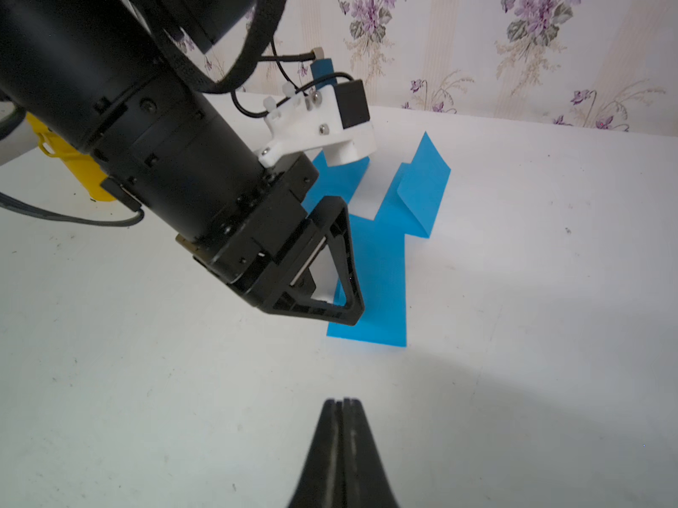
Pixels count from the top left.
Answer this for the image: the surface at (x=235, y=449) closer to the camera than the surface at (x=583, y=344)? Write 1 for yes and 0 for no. 1
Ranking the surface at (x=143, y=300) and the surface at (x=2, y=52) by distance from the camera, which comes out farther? the surface at (x=143, y=300)
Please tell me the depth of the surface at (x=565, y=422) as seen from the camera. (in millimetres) 184 mm
